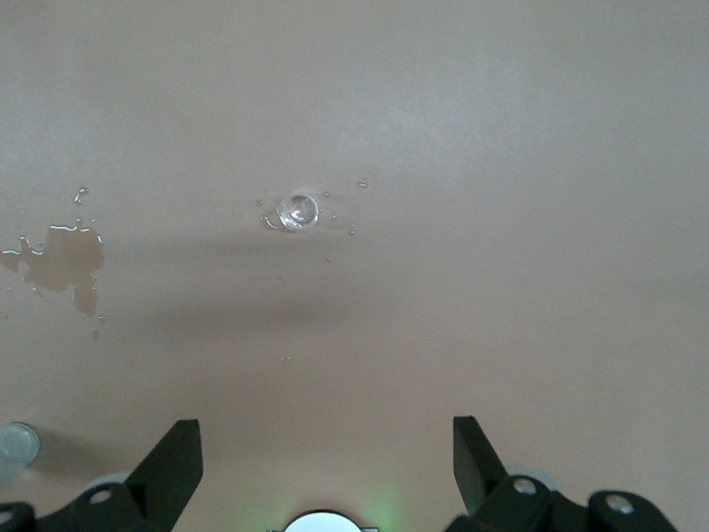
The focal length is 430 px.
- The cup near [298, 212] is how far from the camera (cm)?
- About 61.4 centimetres.
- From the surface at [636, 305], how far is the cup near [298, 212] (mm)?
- That's roughly 536 millimetres.
